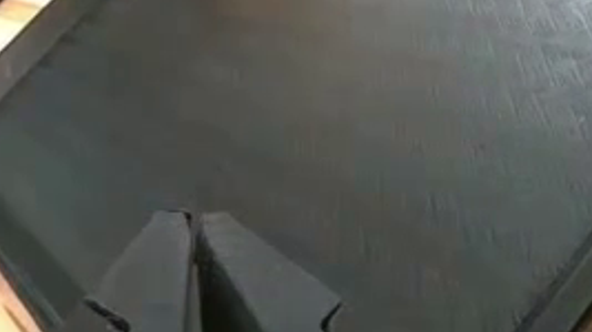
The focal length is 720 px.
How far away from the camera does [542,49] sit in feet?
0.933

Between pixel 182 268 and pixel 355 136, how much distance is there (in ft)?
0.720

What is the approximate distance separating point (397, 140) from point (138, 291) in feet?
0.717

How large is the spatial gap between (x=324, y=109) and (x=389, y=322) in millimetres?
111

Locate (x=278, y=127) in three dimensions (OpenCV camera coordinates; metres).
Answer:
(-0.009, -0.017, 0.328)

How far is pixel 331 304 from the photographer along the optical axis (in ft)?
0.257

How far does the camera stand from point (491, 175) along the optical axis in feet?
0.844

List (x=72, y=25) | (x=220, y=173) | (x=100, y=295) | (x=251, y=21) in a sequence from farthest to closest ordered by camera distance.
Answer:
(x=72, y=25), (x=251, y=21), (x=220, y=173), (x=100, y=295)

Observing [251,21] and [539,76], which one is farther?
[251,21]

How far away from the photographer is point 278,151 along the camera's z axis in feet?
1.038

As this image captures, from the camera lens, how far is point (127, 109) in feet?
1.324

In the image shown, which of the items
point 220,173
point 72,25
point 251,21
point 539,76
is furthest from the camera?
point 72,25

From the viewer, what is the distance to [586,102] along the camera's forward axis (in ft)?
0.850

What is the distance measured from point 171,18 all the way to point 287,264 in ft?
1.268

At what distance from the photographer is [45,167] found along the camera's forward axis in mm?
406

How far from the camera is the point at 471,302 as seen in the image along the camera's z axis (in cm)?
23.0

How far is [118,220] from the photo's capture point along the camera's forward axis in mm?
338

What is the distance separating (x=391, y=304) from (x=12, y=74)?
38.0 centimetres

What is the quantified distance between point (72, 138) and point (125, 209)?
9.3cm

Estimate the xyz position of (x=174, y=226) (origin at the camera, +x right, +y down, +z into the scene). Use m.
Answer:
(-0.017, 0.008, 0.099)

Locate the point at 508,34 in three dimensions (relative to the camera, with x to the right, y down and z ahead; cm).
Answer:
(7.9, -5.1, 29.8)

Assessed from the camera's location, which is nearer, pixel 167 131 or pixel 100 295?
pixel 100 295

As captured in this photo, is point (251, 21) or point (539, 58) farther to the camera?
point (251, 21)
